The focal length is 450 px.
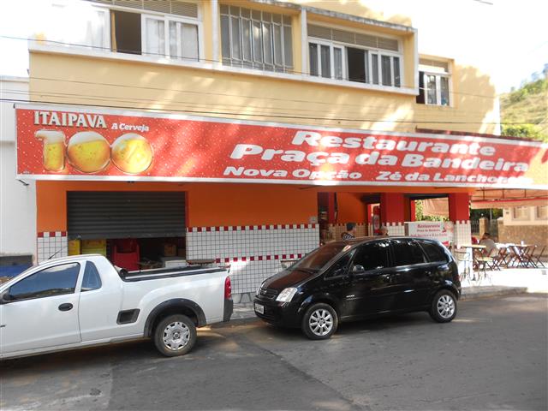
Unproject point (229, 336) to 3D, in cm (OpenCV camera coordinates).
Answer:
(-78, 232, 800)

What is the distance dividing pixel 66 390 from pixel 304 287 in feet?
12.2

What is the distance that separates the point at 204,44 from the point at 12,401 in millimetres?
8227

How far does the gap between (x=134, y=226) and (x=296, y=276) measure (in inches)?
164

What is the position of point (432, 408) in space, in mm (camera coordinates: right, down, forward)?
(1600, 2048, 4535)

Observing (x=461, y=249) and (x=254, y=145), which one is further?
(x=461, y=249)

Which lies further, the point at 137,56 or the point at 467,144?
the point at 467,144

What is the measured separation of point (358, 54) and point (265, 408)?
1069cm

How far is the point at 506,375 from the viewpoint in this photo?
5.50m

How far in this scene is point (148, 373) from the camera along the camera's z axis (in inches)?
233

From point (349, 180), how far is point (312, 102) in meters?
2.57

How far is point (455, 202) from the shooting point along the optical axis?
13914 mm

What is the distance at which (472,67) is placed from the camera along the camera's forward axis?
1436cm

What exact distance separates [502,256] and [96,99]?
15442 millimetres

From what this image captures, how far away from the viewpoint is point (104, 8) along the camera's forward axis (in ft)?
32.3

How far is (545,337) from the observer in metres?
7.36

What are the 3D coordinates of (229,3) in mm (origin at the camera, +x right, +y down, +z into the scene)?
(-1066, -4873, 10883)

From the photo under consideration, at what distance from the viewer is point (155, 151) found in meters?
8.32

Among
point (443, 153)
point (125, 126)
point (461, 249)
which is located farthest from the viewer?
point (461, 249)

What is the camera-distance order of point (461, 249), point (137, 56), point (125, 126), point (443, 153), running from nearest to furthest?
point (125, 126)
point (137, 56)
point (443, 153)
point (461, 249)

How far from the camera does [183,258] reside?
1085 centimetres

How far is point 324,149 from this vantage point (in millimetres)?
9984

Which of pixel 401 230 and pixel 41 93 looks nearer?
pixel 41 93
